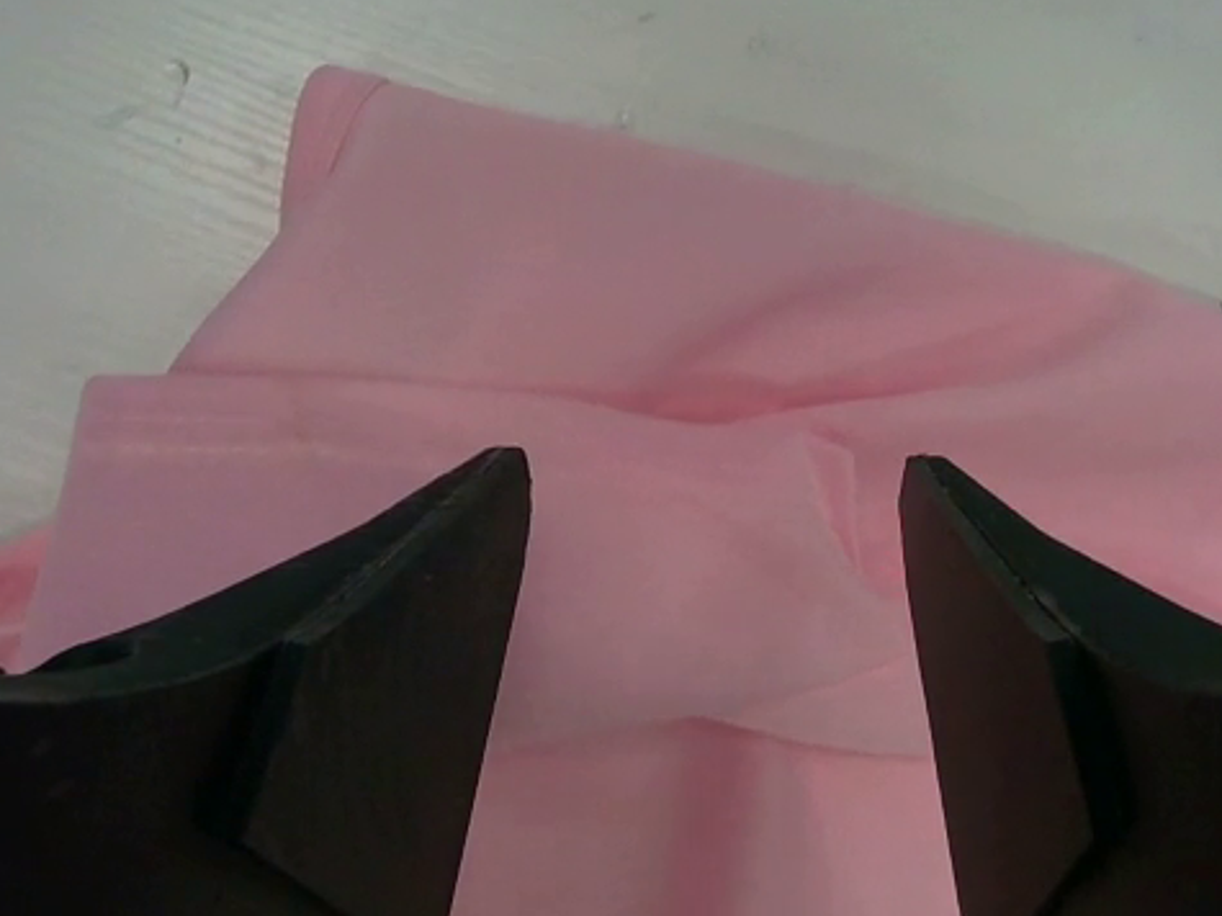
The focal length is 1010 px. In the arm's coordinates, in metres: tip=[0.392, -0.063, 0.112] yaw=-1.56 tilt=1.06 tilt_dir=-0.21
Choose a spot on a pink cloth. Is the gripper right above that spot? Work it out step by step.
Pink cloth: at (719, 346)
Going straight down, the gripper lands at: (622, 480)
Error right in the image ≈ 0.023 m
Error up in the image ≈ 0.031 m
Image right, in the arm's axes = (cos(yaw), sin(yaw)) = (cos(-1.56), sin(-1.56)) = (0.011, -1.000)
Image up, in the arm's axes = (-sin(yaw), cos(yaw)) = (1.000, 0.011)
Move = error right × image right + error up × image up = 0.023 × (0.011, -1.000) + 0.031 × (1.000, 0.011) = (0.031, -0.023) m
New position = tip + move = (0.392, -0.063) + (0.031, -0.023) = (0.423, -0.086) m
Length of the move = √(0.031² + (-0.023)²) = 0.039 m
Lined up (within 0.02 m)? 0.039 ≥ 0.02, so no
